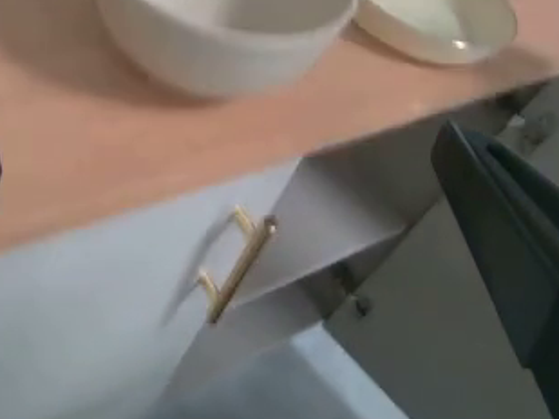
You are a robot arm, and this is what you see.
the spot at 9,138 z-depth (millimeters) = 245
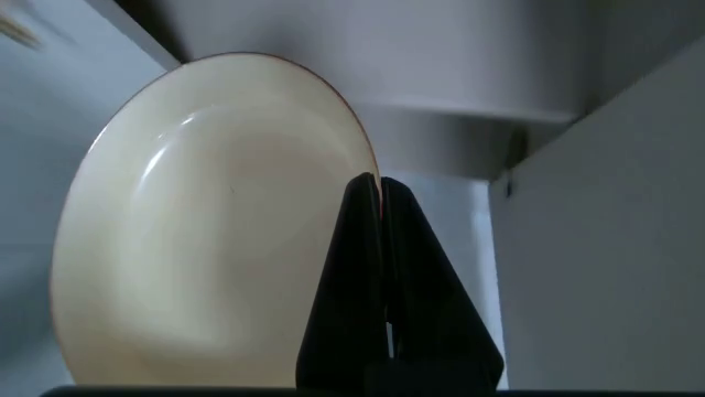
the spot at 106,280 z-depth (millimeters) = 150
